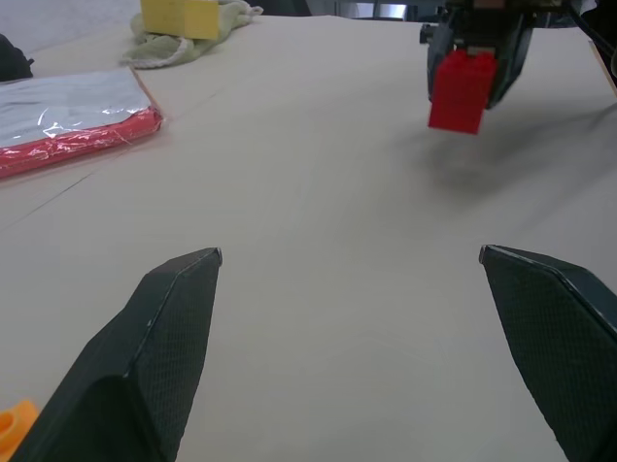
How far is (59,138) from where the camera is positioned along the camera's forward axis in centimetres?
31.5

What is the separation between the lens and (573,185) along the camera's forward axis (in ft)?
0.829

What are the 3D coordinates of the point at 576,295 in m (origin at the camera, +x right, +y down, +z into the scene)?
(0.048, 0.012, 0.068)

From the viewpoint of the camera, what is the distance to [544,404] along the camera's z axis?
7.5 centimetres

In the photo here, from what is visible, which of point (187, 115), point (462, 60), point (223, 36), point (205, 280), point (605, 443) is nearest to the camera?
point (605, 443)

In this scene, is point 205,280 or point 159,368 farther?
point 205,280

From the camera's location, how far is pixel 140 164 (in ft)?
0.998

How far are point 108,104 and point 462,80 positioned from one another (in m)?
0.323

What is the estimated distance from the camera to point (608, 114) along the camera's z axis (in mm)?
338

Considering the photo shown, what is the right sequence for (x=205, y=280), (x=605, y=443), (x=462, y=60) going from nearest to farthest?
(x=605, y=443) < (x=205, y=280) < (x=462, y=60)

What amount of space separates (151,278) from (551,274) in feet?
0.256

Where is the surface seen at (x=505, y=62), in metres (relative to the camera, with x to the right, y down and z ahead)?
(0.122, -0.104, 0.233)

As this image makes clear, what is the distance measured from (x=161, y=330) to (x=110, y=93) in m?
0.411

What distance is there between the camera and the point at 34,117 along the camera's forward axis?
348mm

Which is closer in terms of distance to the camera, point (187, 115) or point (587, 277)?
point (587, 277)

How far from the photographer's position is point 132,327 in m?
0.062

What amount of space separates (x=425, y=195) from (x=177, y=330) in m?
0.209

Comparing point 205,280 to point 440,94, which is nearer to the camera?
point 205,280

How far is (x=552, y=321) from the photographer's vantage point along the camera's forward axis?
73mm

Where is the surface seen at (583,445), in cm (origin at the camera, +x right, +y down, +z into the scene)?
(4.7, 3.7, 6.4)

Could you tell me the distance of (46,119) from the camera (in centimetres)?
34.3

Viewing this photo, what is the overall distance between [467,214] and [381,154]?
0.293 feet

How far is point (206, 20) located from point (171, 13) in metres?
0.052
